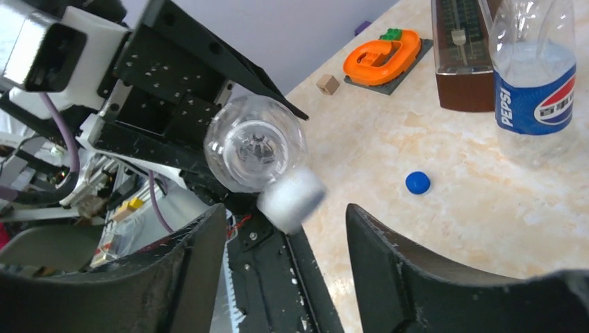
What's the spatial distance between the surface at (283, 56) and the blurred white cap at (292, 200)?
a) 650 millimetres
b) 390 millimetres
a
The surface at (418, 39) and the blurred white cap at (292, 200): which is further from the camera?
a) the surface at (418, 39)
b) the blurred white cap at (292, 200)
a
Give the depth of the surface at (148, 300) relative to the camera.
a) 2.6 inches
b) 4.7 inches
a
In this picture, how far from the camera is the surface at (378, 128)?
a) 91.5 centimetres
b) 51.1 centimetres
b
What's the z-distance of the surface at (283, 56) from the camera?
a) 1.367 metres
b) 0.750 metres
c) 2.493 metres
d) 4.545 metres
b
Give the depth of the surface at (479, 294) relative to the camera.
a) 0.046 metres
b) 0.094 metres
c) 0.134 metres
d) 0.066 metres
a
